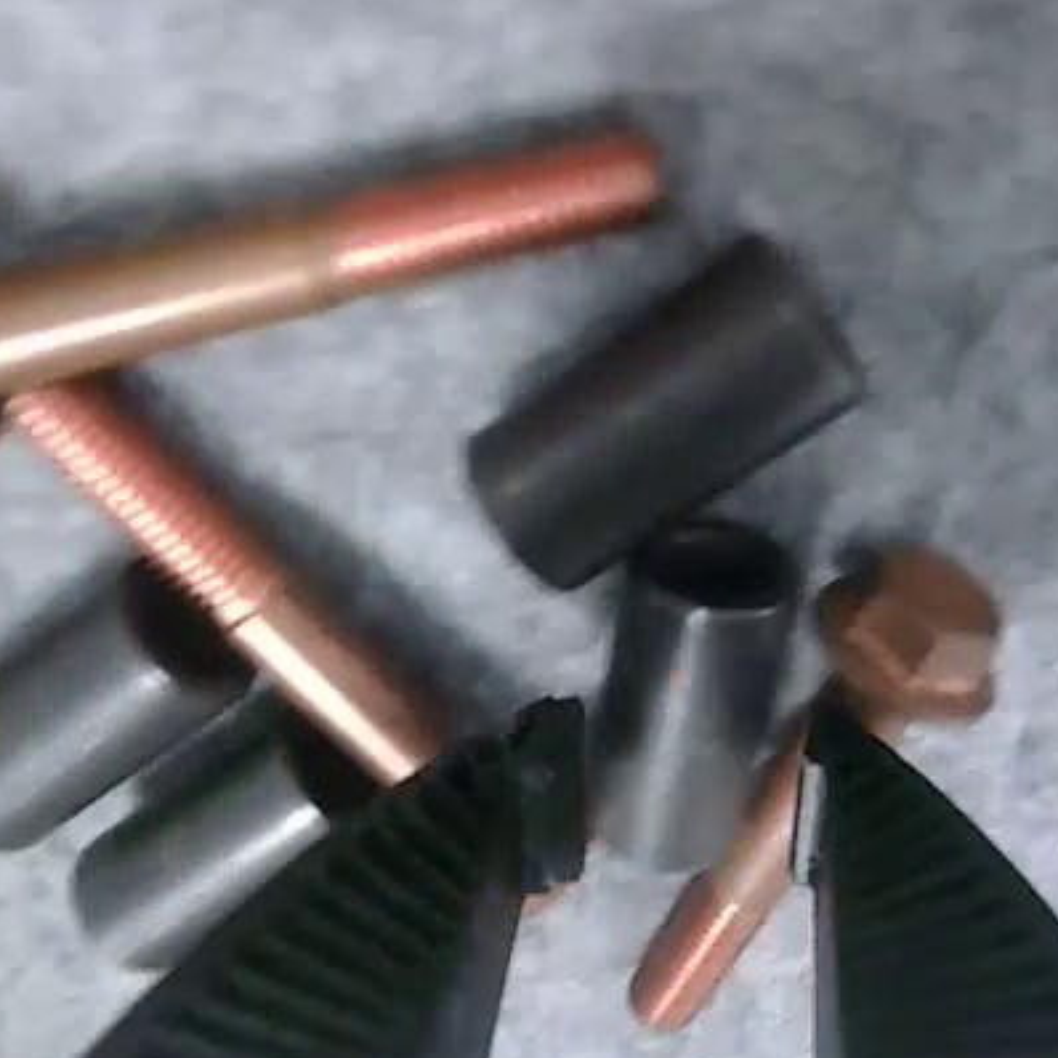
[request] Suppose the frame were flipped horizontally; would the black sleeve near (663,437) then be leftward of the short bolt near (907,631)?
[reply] no
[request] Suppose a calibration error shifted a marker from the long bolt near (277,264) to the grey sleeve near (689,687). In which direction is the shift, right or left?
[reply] right
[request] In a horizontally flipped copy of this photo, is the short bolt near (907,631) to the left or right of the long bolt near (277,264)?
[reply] left
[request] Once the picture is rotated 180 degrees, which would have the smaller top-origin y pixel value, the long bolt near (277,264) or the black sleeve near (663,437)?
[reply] the black sleeve
